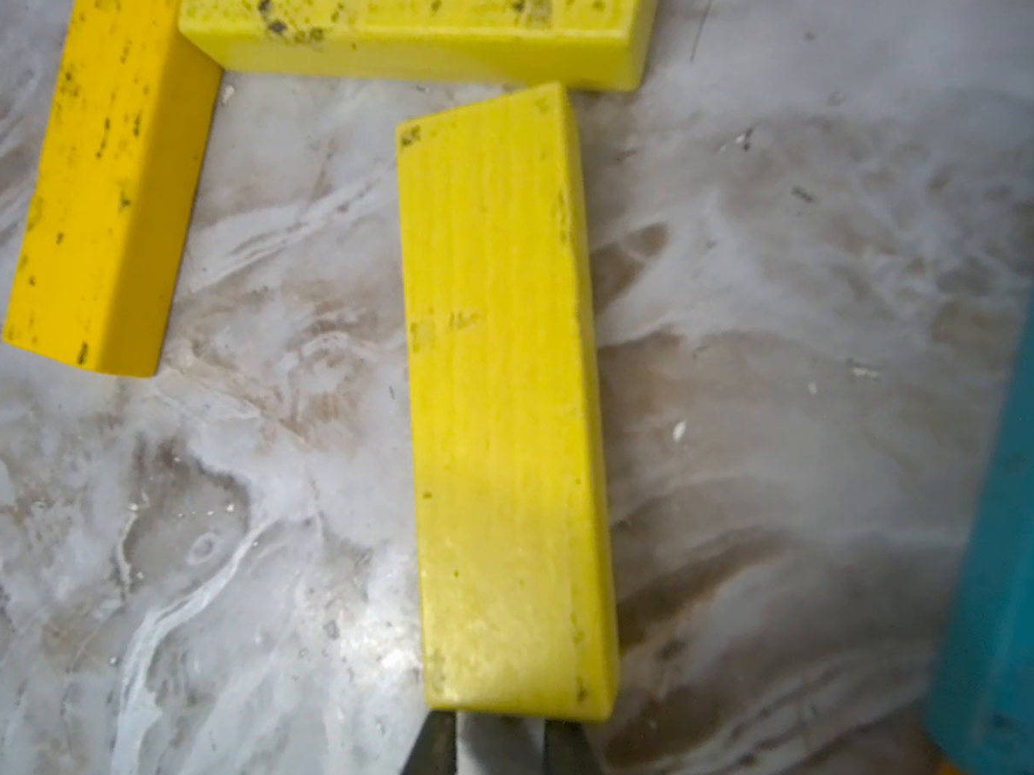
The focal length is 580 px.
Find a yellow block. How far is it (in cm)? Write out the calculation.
Pixel: (499, 304)
Endpoints: (412, 411), (597, 401)
Apparent size = sqrt((597 - 412)**2 + (411 - 401)**2) = 185 px
Physical size ~ 2.9 cm
Distance from the camera = focal length * physical size / apparent size = 580 * 2.9 / 185 = 9.1 cm
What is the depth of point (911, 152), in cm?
8.6
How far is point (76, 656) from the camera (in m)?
0.132
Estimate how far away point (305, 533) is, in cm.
11.5
